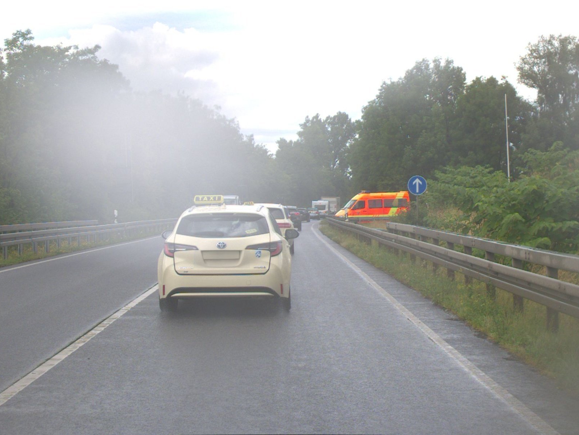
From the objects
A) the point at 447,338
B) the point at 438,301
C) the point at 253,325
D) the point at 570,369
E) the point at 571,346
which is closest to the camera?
the point at 570,369

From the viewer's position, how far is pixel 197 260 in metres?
15.5

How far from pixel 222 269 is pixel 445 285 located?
18.1ft

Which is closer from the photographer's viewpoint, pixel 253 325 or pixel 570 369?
pixel 570 369

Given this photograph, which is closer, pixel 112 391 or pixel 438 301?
pixel 112 391

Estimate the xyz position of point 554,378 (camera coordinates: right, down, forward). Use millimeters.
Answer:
(2254, 1356, 10563)

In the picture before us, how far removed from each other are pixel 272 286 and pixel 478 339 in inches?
114

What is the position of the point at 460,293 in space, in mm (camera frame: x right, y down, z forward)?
(2602, 1153, 18952)

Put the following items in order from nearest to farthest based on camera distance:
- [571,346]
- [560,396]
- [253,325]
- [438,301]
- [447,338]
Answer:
[560,396]
[571,346]
[447,338]
[253,325]
[438,301]

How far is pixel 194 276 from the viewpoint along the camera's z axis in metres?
15.4

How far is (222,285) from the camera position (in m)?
15.4

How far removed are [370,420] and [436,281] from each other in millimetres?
12470

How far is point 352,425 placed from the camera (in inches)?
329

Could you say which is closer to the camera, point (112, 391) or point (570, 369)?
point (112, 391)

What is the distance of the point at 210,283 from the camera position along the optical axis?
608 inches

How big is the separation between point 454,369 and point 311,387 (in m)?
1.66

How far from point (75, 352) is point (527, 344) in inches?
179

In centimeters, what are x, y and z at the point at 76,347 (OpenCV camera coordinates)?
(-218, 132, 1265)

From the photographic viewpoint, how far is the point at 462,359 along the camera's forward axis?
11.8 m

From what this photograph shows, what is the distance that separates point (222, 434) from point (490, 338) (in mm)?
6174

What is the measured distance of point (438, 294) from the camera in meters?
19.4

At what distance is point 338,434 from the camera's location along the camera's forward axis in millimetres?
8066

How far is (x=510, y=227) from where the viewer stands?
29.6 m
